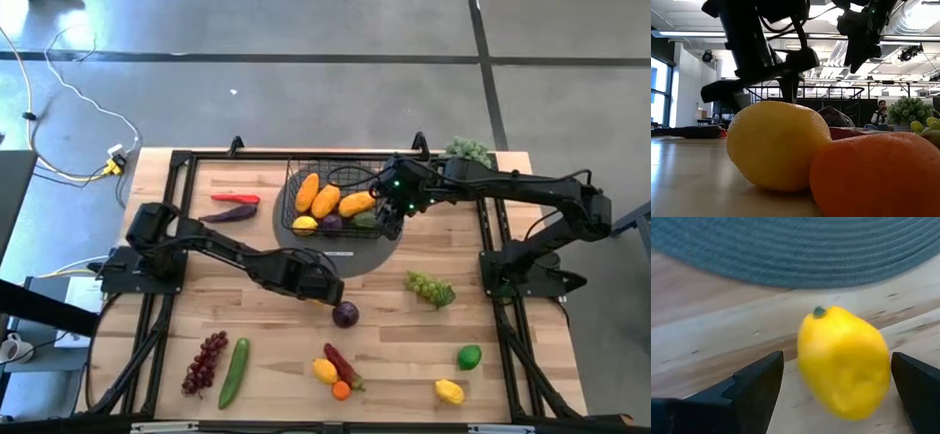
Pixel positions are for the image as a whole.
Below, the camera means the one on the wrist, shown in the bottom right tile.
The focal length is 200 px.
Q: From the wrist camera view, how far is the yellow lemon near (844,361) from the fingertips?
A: 6 mm
